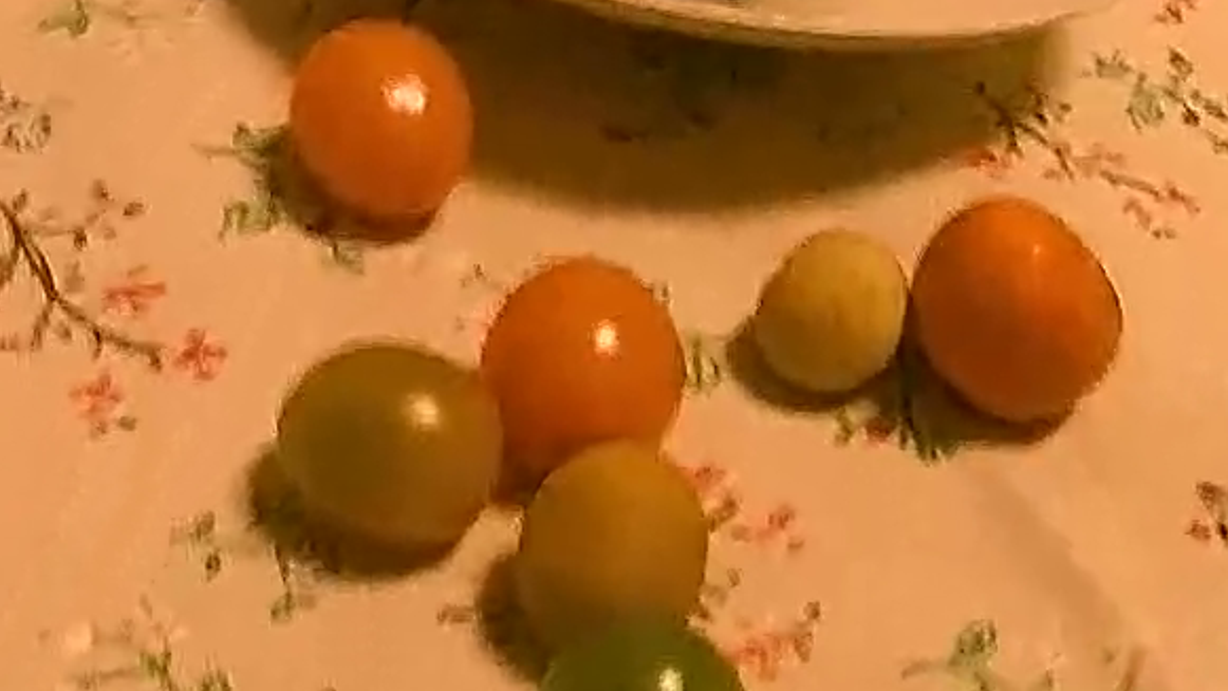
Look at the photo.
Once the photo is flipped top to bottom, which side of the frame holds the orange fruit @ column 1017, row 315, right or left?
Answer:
right
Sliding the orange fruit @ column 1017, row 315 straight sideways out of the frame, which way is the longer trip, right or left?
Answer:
left
